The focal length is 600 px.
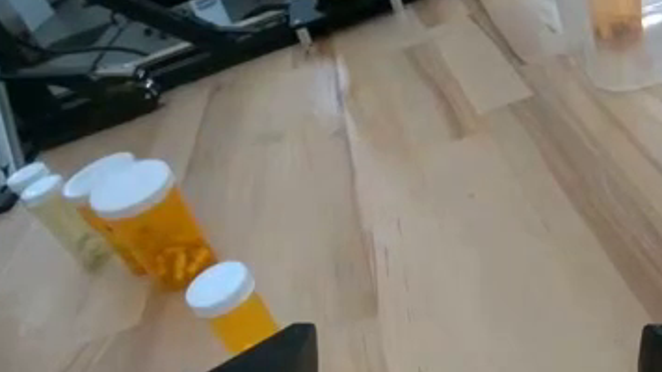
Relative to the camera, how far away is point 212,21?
29.72 inches

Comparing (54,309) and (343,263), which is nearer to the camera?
(343,263)

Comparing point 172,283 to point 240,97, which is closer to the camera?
point 172,283

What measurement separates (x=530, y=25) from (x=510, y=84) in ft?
0.357

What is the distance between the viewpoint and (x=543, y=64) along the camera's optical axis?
0.442 metres

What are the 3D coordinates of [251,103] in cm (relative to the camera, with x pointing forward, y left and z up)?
(59.7, 7.1, 7.6)

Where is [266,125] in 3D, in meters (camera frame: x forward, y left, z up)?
(0.540, 0.052, 0.050)

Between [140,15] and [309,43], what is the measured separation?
174 millimetres

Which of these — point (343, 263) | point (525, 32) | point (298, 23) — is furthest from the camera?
point (298, 23)

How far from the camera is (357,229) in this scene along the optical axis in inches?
14.04

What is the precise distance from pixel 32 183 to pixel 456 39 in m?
0.352

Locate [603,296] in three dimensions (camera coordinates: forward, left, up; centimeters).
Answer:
(24.2, -11.6, -4.7)

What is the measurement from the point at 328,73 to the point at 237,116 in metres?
0.093

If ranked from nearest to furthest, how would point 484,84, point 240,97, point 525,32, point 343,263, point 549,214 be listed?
point 549,214 → point 343,263 → point 484,84 → point 525,32 → point 240,97

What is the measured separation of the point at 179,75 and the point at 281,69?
135 millimetres

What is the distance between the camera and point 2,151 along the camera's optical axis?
66.8cm

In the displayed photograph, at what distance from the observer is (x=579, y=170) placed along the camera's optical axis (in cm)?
32.1

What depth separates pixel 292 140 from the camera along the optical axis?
495 mm

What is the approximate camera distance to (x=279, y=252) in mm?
367

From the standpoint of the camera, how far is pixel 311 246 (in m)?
0.360

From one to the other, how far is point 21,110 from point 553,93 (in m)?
0.561

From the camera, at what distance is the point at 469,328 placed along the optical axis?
0.845 ft

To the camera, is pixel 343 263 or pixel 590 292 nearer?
pixel 590 292
